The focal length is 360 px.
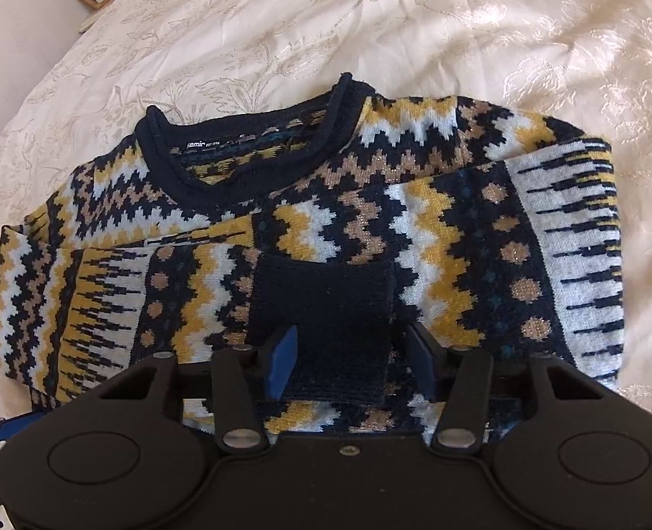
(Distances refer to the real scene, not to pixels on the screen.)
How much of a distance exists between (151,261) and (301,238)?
98 millimetres

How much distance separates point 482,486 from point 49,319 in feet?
1.008

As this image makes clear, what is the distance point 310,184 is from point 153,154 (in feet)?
0.487

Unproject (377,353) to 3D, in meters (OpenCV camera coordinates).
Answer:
(0.021, 0.036, 0.145)

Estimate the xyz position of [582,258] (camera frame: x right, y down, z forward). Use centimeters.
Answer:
(11.1, -0.2, 13.1)

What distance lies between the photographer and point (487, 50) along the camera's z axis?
0.197 m

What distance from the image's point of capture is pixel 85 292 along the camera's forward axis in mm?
221

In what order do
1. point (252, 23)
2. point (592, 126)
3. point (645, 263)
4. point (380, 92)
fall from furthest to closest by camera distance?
point (252, 23) → point (380, 92) → point (592, 126) → point (645, 263)

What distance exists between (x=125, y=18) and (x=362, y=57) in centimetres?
65.6

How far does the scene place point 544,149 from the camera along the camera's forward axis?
5.95 inches

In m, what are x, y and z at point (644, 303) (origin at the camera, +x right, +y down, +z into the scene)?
(0.148, 0.020, 0.121)

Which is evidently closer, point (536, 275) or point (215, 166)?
point (536, 275)

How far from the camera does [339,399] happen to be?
143 mm

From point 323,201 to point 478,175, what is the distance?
8.1cm

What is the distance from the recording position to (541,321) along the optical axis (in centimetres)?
13.0

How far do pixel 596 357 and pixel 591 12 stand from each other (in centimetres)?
32.3

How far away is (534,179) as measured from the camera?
15.2 cm

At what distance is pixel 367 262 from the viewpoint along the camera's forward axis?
17.2 centimetres

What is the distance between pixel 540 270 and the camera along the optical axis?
137mm

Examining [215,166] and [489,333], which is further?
[215,166]

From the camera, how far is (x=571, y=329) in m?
0.126

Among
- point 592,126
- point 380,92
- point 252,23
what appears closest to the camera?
point 592,126

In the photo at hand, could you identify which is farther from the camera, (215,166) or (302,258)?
(215,166)
